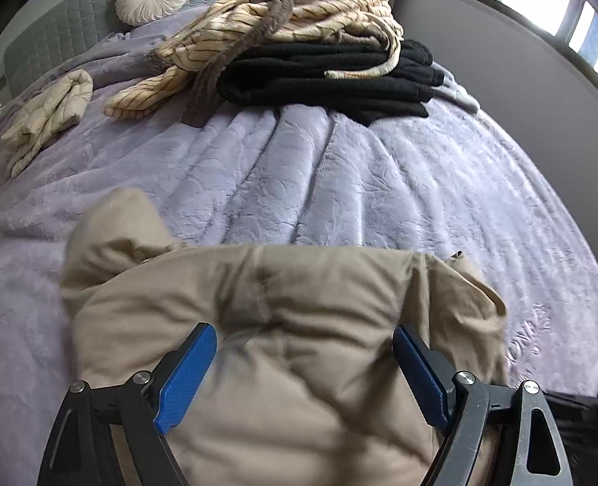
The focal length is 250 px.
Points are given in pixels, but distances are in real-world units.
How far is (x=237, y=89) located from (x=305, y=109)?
10.8cm

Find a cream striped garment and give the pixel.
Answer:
[285, 21]

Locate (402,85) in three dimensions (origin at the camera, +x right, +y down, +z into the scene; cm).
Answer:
(17.7, -27.7, 34.7)

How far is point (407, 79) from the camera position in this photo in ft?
1.186

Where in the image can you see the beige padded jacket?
(294, 346)

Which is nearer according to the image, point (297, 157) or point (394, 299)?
point (394, 299)

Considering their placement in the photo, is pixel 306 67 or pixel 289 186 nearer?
pixel 289 186

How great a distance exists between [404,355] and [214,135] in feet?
1.109

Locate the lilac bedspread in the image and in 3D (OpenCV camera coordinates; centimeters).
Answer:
(343,190), at (4.2, -5.0, 23.6)

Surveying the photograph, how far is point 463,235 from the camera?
0.232m

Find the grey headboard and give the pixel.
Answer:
[57,51]

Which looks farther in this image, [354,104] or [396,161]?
[354,104]

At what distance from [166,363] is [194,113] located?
14.88 inches

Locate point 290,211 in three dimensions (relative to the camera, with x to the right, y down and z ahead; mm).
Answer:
(-7, -27, 212)

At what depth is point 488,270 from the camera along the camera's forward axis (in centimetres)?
21.3

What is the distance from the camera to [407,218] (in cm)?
22.8

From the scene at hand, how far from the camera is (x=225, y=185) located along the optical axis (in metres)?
0.239

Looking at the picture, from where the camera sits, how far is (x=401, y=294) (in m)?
0.127

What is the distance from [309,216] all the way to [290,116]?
18.5 cm

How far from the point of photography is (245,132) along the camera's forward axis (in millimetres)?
311

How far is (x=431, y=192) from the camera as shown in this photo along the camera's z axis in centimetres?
26.1
